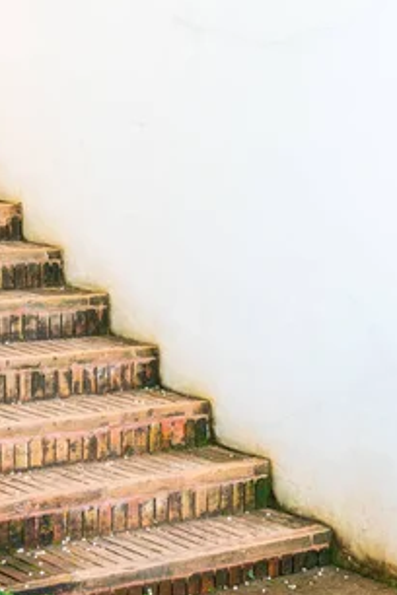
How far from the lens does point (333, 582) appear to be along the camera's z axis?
5665mm

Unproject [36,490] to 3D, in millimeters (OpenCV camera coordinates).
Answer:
(-636, 758, 5494)

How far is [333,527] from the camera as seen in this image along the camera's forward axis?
5.91 metres

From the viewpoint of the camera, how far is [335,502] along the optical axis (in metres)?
5.90

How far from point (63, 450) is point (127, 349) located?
887 millimetres

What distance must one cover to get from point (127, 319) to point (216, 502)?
1340 mm

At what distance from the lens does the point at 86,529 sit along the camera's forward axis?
18.1 feet

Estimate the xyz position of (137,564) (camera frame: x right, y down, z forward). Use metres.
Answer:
(-0.23, 0.99, 5.22)

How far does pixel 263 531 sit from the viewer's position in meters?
5.79

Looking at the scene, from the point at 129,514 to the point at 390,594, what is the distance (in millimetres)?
1086

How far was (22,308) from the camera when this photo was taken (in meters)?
6.75

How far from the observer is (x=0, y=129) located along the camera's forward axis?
778 cm

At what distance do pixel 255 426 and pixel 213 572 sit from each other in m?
0.98

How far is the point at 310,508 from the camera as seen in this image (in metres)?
6.02

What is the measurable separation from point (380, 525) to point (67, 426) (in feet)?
4.54

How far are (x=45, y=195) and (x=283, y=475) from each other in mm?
2240

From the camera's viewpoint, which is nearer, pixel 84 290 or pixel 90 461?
pixel 90 461

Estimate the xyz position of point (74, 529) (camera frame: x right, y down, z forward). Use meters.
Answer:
(-0.48, 0.91, 5.49)

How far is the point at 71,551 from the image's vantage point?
17.5 ft

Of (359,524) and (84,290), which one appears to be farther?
(84,290)
